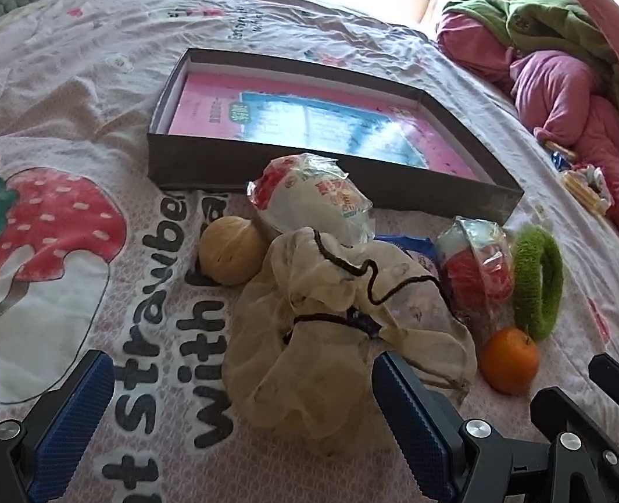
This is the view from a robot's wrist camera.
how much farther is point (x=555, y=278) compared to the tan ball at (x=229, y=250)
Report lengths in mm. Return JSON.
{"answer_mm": 56}
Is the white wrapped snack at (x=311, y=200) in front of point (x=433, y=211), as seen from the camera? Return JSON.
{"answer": true}
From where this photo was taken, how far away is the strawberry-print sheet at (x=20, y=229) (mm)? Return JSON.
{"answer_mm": 150}
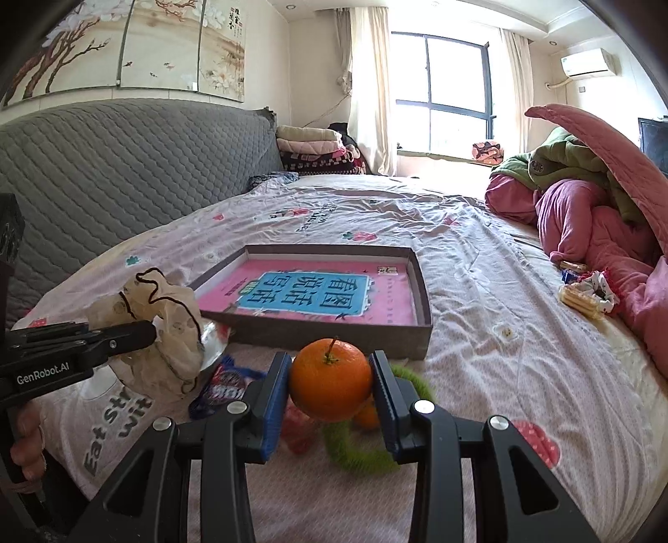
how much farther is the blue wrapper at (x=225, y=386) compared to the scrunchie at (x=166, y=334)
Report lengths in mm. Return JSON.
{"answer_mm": 48}
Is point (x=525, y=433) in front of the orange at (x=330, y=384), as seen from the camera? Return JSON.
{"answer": false}
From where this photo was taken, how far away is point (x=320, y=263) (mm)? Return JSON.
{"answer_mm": 433}
